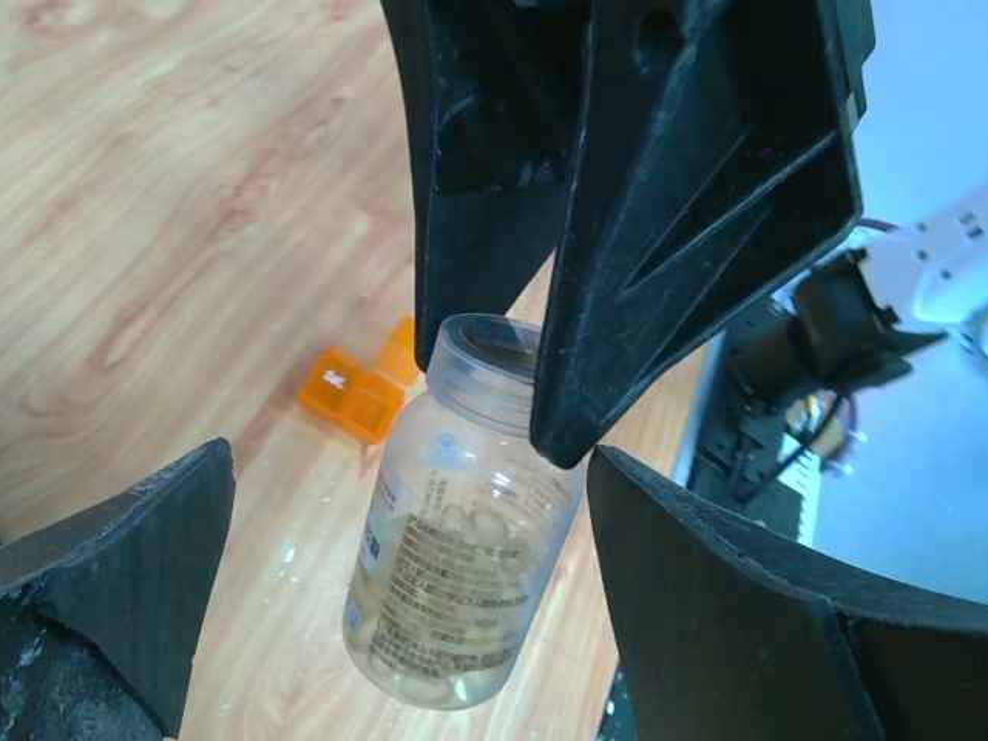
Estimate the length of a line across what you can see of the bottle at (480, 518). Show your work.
True span ≈ 4.6 cm
Edge pixels: (379, 477), (559, 550)
Apparent span = √((559 − 379)² + (550 − 477)²) = 194 px
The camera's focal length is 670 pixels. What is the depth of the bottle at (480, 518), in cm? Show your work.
Depth = focal length × true span / apparent span = 670 × 4.6 / 194 = 15.9 cm
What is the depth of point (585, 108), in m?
0.112
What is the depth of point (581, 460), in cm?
14.2
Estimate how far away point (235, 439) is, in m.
0.387
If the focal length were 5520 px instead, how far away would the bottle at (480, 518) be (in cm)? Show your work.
Depth = focal length × true span / apparent span = 5520 × 4.6 / 194 = 130.9 cm
